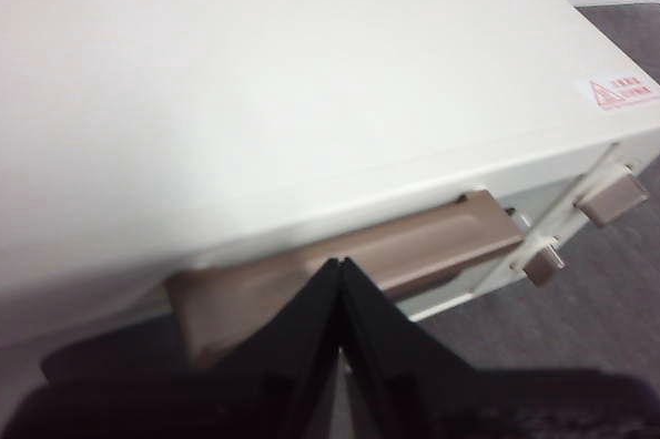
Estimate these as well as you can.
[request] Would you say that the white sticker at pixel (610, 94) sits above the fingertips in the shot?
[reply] Yes.
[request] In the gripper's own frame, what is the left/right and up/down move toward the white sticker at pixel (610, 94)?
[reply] 0.138 metres to the right, 0.018 metres up.
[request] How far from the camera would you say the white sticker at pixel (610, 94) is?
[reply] 0.259 metres.
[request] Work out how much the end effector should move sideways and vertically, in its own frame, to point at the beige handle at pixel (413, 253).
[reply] 0.026 metres to the right, 0.020 metres down.
